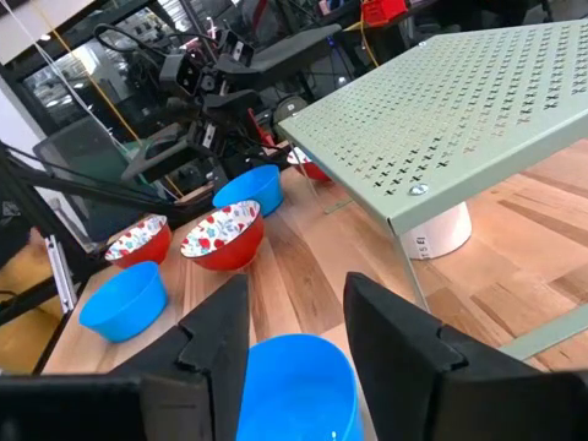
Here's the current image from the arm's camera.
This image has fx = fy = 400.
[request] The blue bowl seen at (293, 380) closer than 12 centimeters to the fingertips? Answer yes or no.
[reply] no
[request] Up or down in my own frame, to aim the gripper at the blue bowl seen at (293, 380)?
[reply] down
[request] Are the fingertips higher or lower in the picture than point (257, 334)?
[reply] higher
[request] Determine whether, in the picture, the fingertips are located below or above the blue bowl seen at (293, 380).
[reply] above
